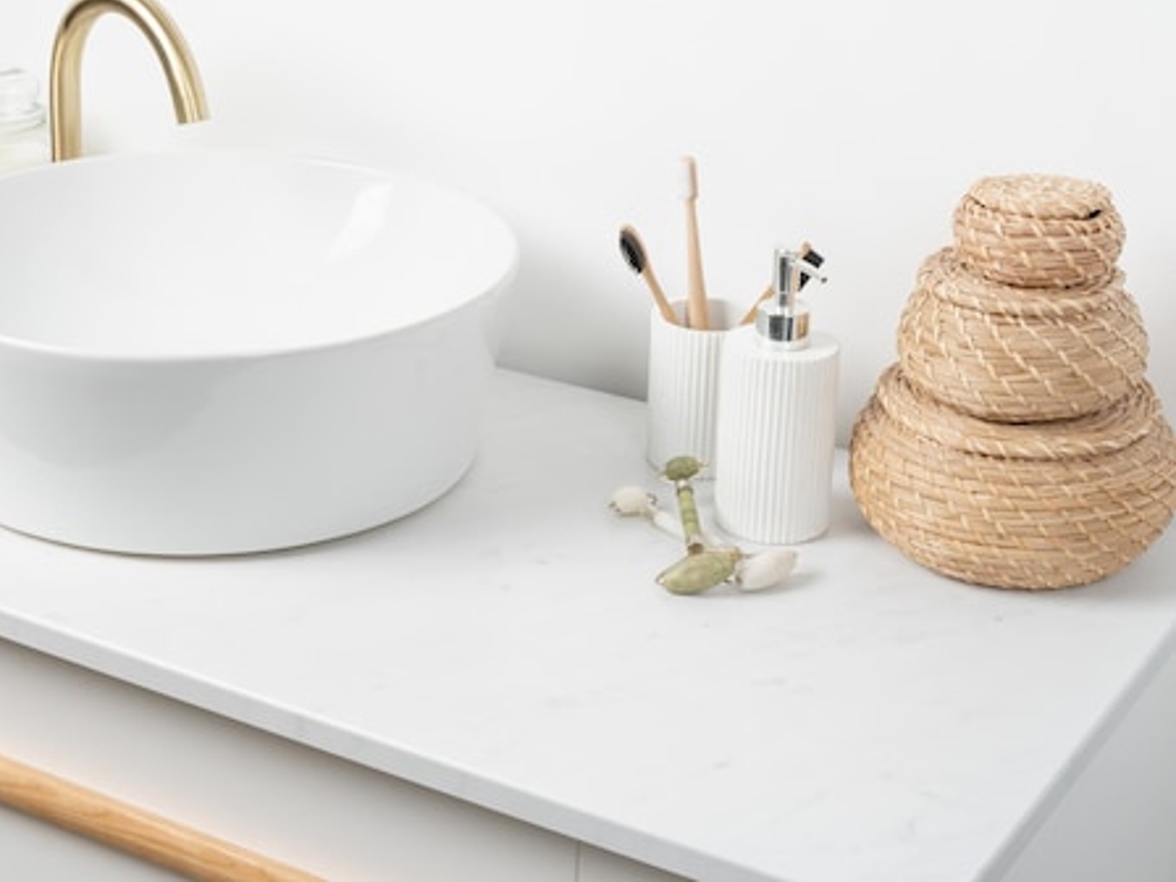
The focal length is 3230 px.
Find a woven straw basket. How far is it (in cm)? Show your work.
Pixel: (1019, 345)
Endpoints: (899, 329), (1145, 360)
Size in the image = √((1145 - 899)² + (360 - 329)²) = 248 px
Real size ≈ 14.7 cm
Distance from the camera = focal length · real size / size in the image = 3230 · 14.7 / 248 = 191.5 cm
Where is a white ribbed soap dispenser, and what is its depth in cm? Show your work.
Pixel: (778, 418)
Endpoints: (770, 542), (788, 250)
Size in the image = √((788 - 770)² + (542 - 250)²) = 293 px
Real size ≈ 18.0 cm
Distance from the camera = focal length · real size / size in the image = 3230 · 18.0 / 293 = 198.4 cm
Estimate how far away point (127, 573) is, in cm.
198.4
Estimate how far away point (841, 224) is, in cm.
214.0
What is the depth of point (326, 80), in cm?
234.9
